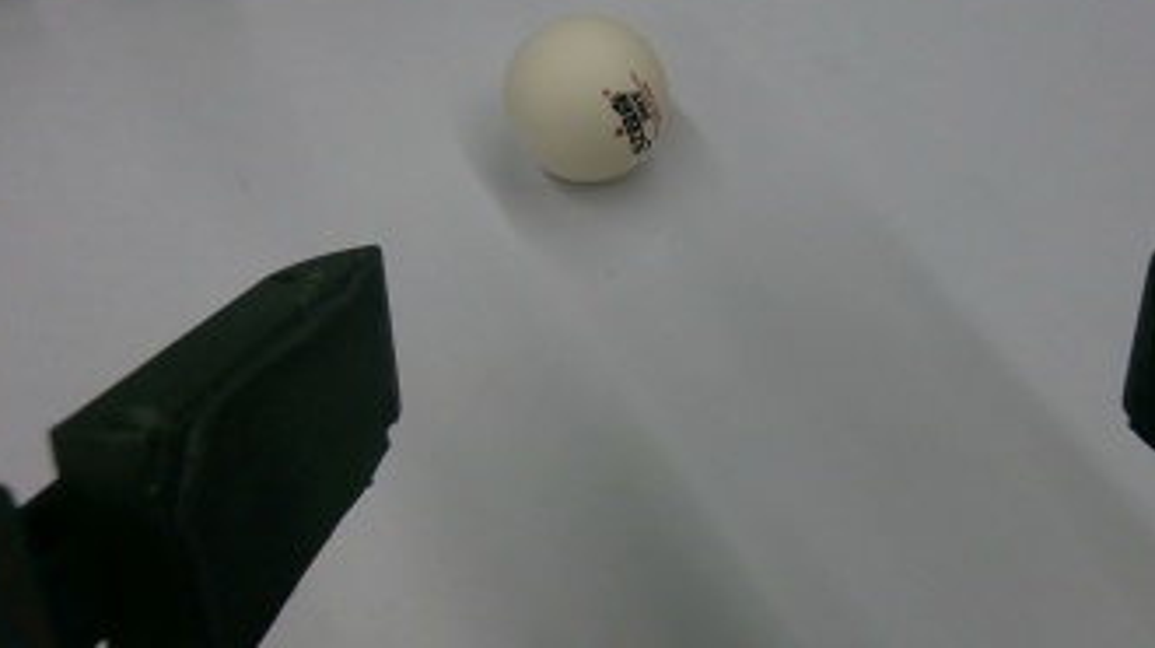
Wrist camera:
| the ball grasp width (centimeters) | 3.8 |
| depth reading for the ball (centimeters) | 16.8 |
